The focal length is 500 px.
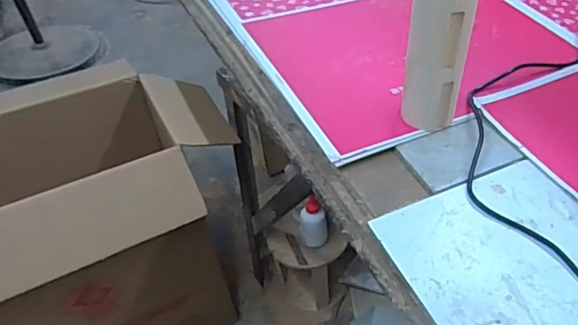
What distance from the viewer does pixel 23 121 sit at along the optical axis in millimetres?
1046

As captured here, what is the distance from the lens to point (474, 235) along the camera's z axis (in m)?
0.554

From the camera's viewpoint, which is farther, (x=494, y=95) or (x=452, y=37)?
(x=494, y=95)

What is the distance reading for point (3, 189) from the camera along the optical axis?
1090mm

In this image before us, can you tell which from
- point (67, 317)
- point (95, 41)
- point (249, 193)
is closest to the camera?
point (67, 317)

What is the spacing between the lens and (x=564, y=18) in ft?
2.895

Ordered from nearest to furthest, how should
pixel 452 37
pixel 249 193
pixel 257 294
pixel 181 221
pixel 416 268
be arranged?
pixel 416 268 < pixel 452 37 < pixel 181 221 < pixel 249 193 < pixel 257 294

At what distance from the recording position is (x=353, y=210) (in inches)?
24.43

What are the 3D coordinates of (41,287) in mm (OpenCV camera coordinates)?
(-385, 203, 906)

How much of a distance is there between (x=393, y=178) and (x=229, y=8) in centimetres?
53.4

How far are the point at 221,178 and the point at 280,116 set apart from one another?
0.893 metres

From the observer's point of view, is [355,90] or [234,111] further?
[234,111]

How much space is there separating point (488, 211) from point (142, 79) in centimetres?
72.9

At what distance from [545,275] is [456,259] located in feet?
0.324

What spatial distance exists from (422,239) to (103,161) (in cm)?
80.0

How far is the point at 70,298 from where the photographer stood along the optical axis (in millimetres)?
972

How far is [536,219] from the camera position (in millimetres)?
560

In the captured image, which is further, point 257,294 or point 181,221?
point 257,294

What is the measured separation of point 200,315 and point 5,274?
0.461m

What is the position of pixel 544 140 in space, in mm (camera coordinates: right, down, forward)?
(367, -32, 662)

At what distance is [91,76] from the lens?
1091mm

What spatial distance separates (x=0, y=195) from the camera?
109.3 centimetres

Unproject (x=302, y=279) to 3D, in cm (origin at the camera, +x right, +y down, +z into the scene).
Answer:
(4.4, 30.2, 131.1)
